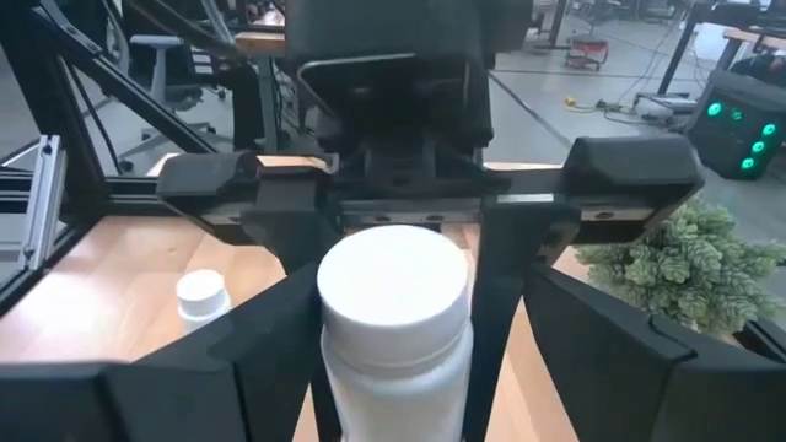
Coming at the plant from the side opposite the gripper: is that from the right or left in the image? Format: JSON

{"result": "right"}

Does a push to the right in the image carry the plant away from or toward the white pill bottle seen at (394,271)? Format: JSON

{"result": "away from"}

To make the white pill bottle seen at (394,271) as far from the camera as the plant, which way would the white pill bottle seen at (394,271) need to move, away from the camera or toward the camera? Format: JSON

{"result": "away from the camera"}

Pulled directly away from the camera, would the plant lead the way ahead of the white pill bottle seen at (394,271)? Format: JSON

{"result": "yes"}

